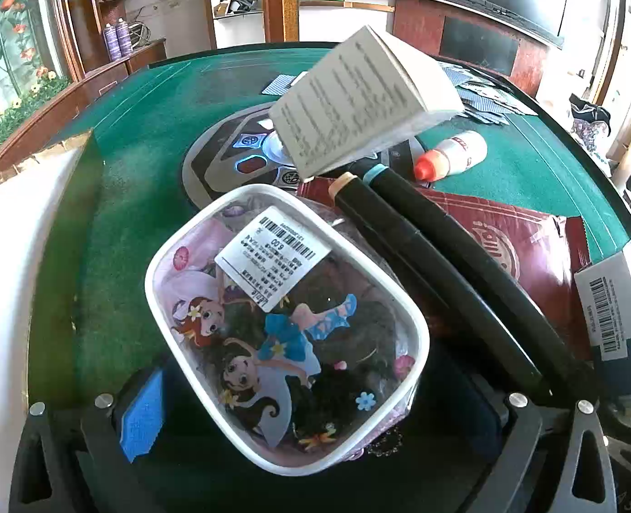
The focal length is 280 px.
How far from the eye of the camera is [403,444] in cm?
8.8

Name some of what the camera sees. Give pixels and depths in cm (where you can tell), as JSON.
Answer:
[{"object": "green worktop", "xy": [139, 170], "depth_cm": 19.5}, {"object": "small white bottle", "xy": [452, 154], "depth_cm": 16.2}, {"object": "tilted white box", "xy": [366, 96]}, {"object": "clear pouch", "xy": [288, 329]}, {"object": "dark red packet", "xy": [508, 243], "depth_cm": 10.3}]

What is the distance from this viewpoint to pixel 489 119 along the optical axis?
25.7 cm

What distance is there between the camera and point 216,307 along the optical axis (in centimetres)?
8.6

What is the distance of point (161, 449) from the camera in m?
0.084

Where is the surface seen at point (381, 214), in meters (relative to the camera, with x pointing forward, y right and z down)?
(0.098, 0.024, -0.015)

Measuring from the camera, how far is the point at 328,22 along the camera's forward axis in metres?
1.058

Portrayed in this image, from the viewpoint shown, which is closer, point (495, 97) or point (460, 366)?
point (460, 366)

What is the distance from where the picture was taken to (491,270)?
3.32 inches

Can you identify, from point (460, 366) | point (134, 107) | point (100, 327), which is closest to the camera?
point (460, 366)

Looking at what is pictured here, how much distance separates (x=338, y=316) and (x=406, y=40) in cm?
162.6

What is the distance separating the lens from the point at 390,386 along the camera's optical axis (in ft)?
0.225

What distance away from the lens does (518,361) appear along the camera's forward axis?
7.0 cm

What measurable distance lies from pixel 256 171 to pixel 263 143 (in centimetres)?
3.8

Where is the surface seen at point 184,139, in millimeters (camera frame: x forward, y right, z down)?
(220, -119, -107)

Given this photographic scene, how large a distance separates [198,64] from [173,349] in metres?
0.531

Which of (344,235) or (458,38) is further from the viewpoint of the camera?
(458,38)

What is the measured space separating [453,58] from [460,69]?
1.220m
